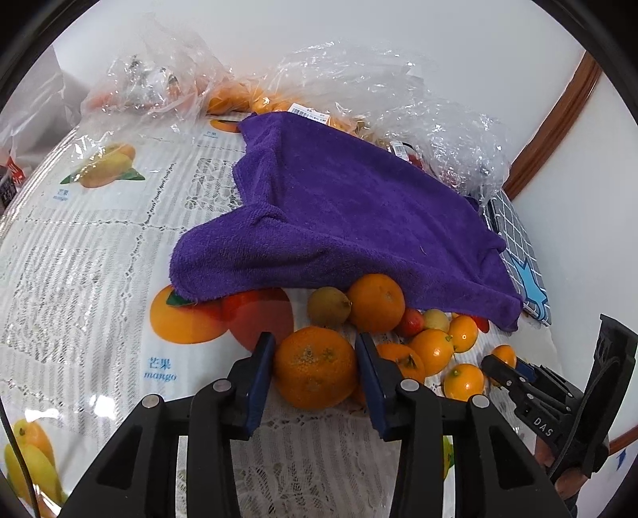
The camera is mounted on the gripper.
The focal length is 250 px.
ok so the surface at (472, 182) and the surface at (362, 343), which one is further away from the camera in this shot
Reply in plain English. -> Farther: the surface at (472, 182)
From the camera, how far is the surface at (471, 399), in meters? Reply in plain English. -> That's 0.065m.
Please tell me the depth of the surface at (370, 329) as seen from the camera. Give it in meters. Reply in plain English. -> Somewhere near 0.149m.
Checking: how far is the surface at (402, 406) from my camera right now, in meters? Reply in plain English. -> 0.071m.
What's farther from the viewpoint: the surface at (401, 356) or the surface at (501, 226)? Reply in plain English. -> The surface at (501, 226) is farther.
